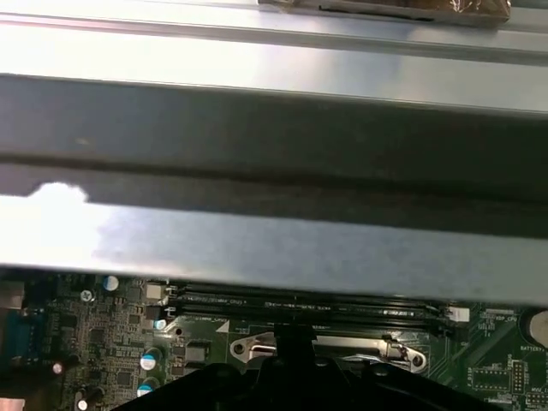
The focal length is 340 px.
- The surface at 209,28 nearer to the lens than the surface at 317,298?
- no
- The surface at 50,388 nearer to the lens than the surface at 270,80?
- yes
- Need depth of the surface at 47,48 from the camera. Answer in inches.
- 8.5 inches
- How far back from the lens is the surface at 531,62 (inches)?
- 8.7 inches
